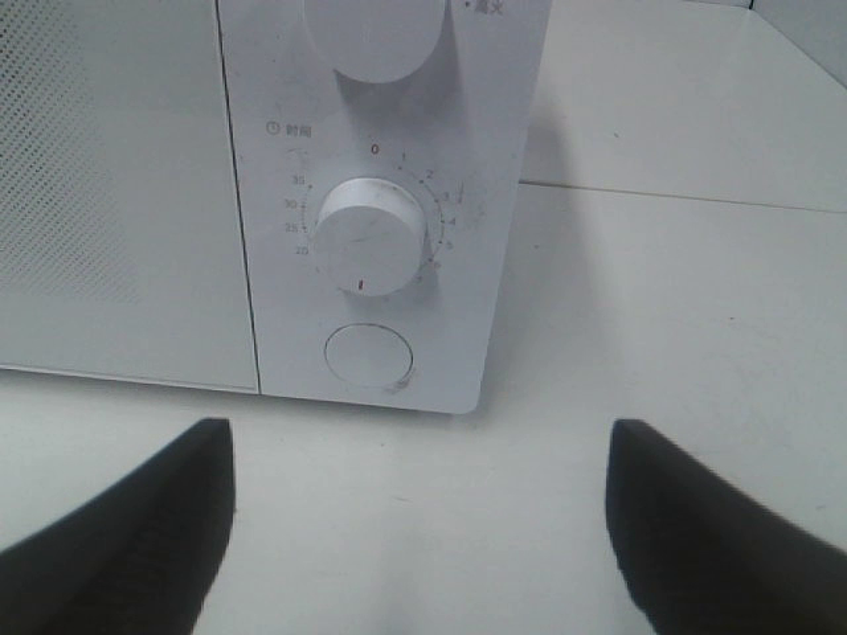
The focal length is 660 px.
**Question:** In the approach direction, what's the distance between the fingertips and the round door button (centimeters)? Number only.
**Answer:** 13.8

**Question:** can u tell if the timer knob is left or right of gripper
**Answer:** left

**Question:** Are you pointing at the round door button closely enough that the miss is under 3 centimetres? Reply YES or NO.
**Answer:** NO

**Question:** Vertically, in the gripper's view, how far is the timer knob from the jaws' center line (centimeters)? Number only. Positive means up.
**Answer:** 1.3

